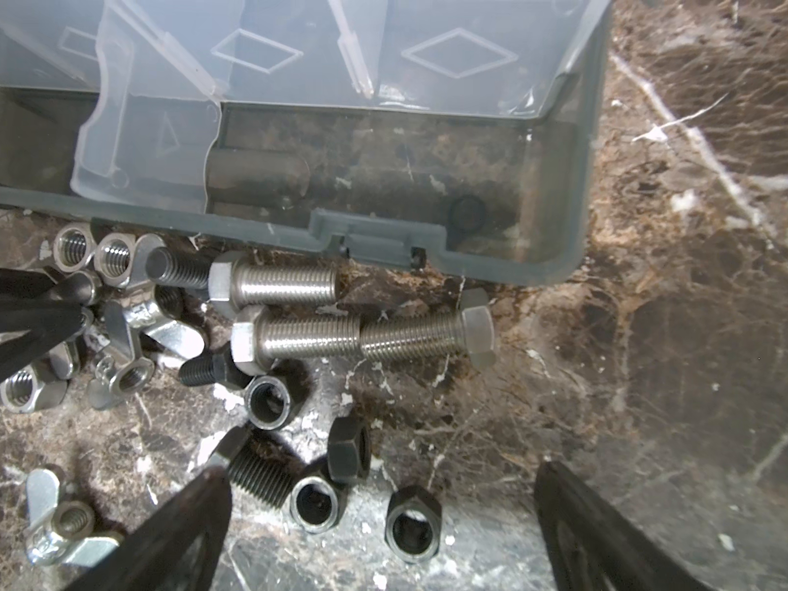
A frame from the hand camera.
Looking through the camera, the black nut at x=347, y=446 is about 120 mm away.
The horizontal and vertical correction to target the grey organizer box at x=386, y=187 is 3 mm right and 60 mm up.
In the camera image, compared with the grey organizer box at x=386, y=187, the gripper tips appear lower.
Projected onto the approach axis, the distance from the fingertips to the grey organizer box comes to 87 mm.
